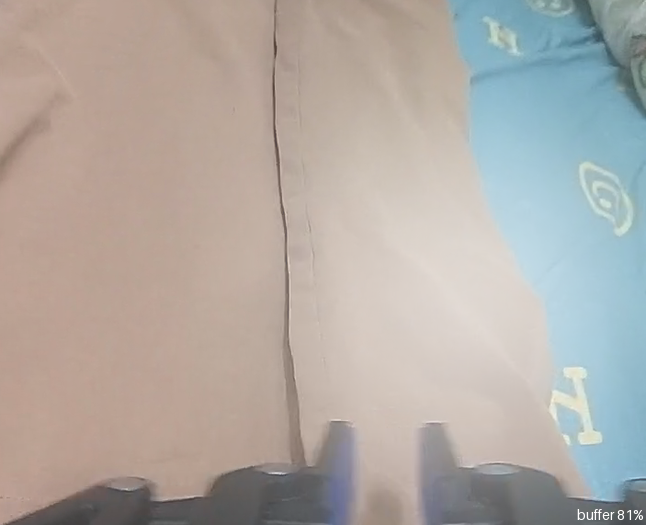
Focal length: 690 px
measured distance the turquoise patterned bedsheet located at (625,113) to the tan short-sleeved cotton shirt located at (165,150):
46.7 cm
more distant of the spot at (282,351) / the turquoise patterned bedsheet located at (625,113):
The turquoise patterned bedsheet located at (625,113)
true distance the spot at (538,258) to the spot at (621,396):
9.5 cm
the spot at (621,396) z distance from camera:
35.2 cm
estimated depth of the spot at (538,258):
39.0 cm
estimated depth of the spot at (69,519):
8.6 cm
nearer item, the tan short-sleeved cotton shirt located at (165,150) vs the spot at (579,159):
The tan short-sleeved cotton shirt located at (165,150)
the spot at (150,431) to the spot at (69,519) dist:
14.6 cm
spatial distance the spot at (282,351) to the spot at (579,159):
33.5 cm
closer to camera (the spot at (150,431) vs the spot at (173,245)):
The spot at (150,431)
